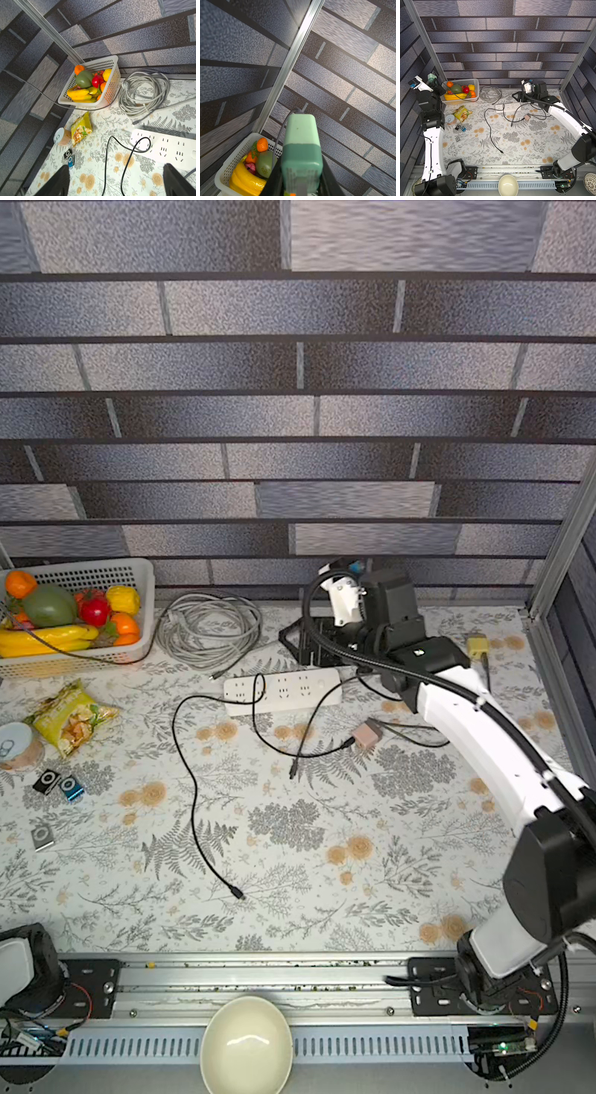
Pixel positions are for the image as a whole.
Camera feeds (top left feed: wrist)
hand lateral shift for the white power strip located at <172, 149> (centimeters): right: 15.7
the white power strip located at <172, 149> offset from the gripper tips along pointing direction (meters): 0.190
